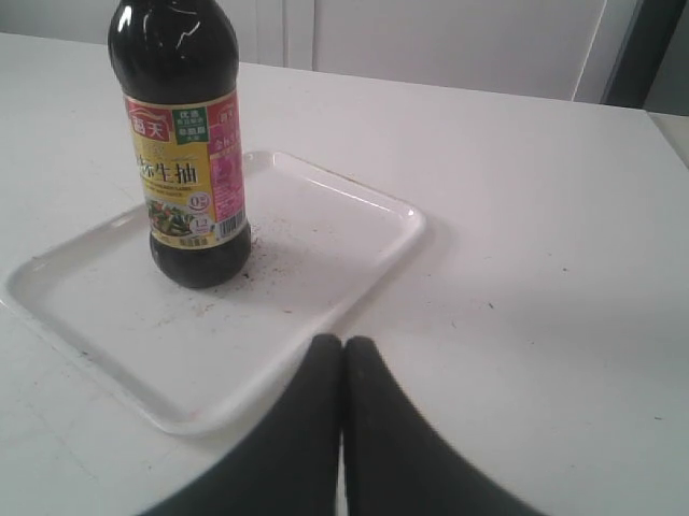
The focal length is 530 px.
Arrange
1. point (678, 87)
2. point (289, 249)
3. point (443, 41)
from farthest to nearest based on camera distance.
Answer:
point (443, 41) > point (678, 87) > point (289, 249)

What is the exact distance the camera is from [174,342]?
1.060ft

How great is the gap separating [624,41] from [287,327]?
0.98m

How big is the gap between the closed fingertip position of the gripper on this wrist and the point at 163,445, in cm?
18.9

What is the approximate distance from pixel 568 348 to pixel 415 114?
362 millimetres

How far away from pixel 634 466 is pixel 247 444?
0.27 m

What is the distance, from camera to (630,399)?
12.19 inches

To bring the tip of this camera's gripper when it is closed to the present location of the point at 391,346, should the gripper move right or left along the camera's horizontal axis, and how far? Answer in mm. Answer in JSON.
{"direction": "right", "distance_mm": 31}

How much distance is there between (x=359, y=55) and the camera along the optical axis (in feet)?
3.72

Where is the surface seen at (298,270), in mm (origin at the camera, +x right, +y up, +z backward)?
(-32, -26, -382)

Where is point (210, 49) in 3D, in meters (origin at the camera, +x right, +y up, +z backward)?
(-0.068, 0.095, -0.273)

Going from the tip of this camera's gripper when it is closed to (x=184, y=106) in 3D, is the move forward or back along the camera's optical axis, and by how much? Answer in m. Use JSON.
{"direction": "forward", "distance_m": 0.158}

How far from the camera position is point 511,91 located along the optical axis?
1120 mm

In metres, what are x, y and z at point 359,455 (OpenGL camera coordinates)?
(0.002, -0.032, -0.077)

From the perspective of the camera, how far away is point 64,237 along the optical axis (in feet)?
1.31

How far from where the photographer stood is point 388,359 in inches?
12.67

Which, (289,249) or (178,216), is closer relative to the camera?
(178,216)

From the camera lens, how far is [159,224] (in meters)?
0.33

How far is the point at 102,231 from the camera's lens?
0.40 metres

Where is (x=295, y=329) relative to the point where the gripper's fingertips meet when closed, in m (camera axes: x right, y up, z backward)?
(-0.030, -0.028, -0.217)

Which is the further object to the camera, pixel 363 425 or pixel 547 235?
pixel 547 235

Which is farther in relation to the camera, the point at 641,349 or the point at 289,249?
the point at 289,249

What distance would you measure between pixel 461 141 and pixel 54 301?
1.356ft

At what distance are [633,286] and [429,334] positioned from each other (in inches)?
6.62

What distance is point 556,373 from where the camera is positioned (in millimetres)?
322

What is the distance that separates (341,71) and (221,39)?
3.014 feet

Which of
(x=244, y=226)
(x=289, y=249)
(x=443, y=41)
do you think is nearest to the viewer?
(x=244, y=226)
